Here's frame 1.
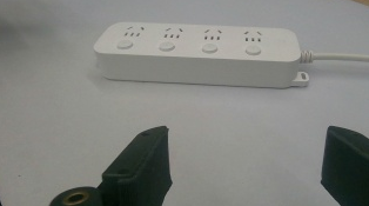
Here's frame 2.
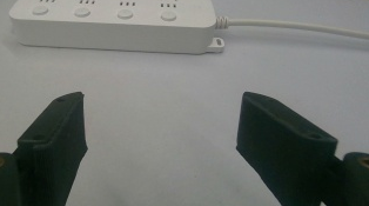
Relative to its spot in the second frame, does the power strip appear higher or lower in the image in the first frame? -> Lower.
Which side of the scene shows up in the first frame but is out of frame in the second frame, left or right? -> Left.
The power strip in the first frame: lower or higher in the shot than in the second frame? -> Lower.
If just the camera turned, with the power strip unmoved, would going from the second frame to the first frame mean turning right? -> No.
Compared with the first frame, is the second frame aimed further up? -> No.
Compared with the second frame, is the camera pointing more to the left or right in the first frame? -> Left.
